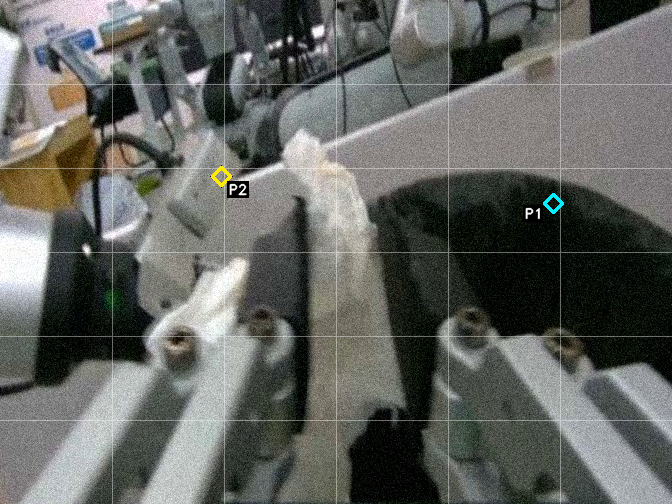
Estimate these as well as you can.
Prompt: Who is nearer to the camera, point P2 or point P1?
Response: point P1

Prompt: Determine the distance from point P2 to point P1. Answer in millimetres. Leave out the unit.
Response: 175

